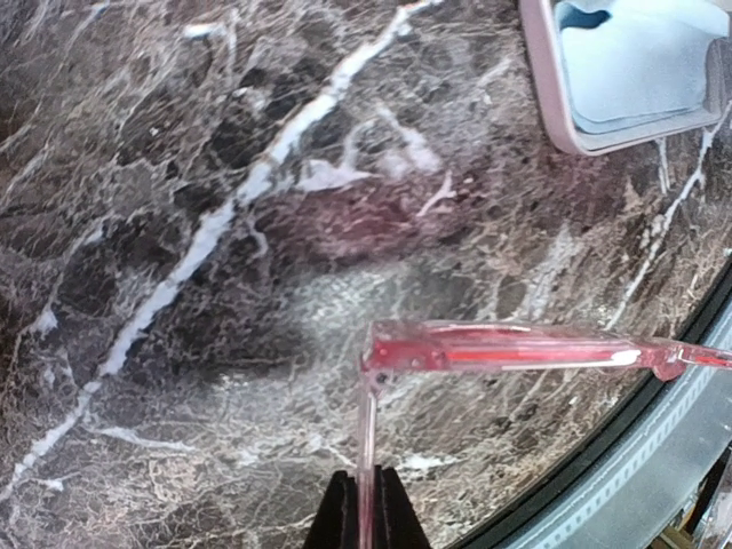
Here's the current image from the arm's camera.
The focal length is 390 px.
**Question:** Could you estimate how far the surface at (382,530) is from the camera? Tell me briefly.
**Answer:** I'd estimate 6.5cm.

**Question:** Could you estimate how far the surface at (534,379) is from the camera? Tell me briefly.
**Answer:** I'd estimate 16.1cm.

**Question:** Could you estimate how far the surface at (647,503) is from the camera? Tell me briefly.
**Answer:** I'd estimate 31.1cm.

**Question:** Could you estimate how far the surface at (342,85) is from the camera? Tell me briefly.
**Answer:** I'd estimate 10.2cm.

**Question:** Could you estimate how far the surface at (93,313) is from the camera? Tell me briefly.
**Answer:** I'd estimate 9.7cm.

**Question:** Could you estimate how far the surface at (410,68) is from the camera? Tell me briefly.
**Answer:** I'd estimate 10.6cm.

